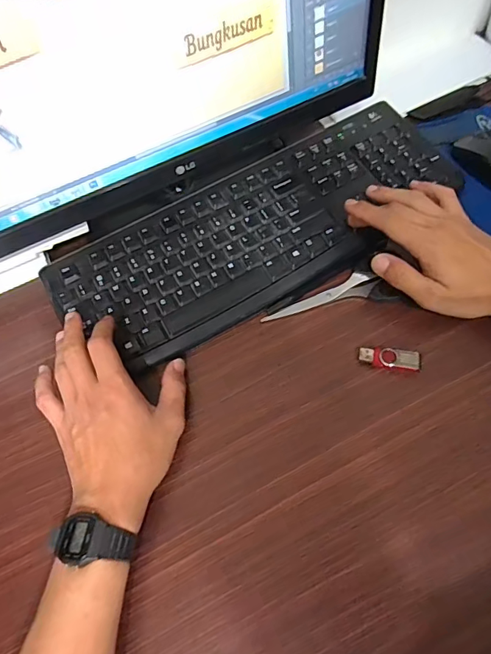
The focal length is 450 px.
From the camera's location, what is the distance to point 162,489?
36.9 centimetres

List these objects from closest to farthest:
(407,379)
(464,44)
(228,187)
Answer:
(407,379) → (228,187) → (464,44)

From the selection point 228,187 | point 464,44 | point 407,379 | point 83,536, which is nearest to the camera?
point 83,536

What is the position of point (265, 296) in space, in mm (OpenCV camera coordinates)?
(20, -30, 443)

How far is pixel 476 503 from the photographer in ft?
1.19

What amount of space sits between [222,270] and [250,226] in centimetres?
5.9

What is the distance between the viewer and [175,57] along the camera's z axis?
360 millimetres

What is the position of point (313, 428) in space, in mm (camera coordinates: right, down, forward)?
(59, 88, 389)

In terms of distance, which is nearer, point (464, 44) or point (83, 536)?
point (83, 536)

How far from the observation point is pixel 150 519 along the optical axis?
36.0cm

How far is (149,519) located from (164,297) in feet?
0.66

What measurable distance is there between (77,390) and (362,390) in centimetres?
24.7

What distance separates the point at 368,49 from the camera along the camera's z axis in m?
0.44

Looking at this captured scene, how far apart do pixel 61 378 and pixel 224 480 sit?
0.16 meters

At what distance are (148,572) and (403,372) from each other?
0.883ft

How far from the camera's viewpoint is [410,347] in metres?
0.41

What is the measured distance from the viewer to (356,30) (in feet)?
1.36

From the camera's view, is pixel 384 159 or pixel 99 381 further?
pixel 384 159

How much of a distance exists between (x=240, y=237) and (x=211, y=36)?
0.577 feet

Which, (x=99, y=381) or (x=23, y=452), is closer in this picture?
(x=99, y=381)

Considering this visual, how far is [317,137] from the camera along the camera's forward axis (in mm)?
513

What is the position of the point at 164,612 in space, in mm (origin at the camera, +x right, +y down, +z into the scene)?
(-60, 209, 329)

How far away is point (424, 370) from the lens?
403 mm
